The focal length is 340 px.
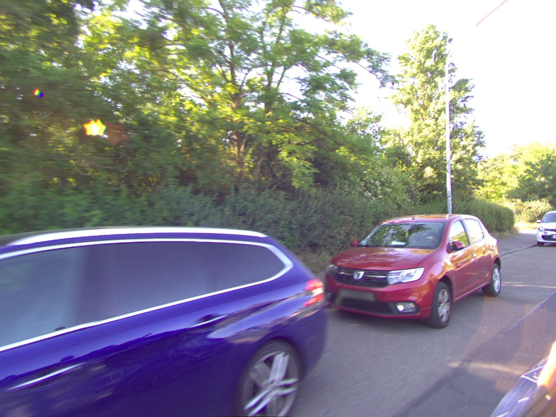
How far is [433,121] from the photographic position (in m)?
33.0

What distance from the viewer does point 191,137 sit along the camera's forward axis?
670 cm

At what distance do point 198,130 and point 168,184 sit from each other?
1.21 m

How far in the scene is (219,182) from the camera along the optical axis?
745cm

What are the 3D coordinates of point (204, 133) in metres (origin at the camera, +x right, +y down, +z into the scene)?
(-1.40, -1.38, 6.47)

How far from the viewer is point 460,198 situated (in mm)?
18197

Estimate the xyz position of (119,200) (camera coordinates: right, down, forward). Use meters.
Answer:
(-2.73, -0.14, 5.76)

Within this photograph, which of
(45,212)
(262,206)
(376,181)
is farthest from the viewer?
(376,181)

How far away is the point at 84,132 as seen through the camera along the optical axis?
5.70m

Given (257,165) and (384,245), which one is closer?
(384,245)

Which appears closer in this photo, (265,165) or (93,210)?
(93,210)

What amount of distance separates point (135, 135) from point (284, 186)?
496cm

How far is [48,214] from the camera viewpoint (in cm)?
476

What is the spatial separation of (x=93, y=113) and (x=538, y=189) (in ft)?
119

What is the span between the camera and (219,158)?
24.8 ft

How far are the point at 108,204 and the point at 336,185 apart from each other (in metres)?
8.04

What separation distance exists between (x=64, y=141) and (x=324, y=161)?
856 centimetres

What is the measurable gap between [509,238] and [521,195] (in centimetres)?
1639

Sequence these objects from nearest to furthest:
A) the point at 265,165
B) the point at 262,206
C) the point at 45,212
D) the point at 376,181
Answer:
the point at 45,212, the point at 262,206, the point at 265,165, the point at 376,181

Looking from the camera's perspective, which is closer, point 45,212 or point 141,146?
point 45,212

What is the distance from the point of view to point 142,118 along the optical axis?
5.78 metres

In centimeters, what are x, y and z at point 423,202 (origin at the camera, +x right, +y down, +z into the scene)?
(633, -26, 1558)

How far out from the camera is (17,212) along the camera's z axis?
14.9 ft
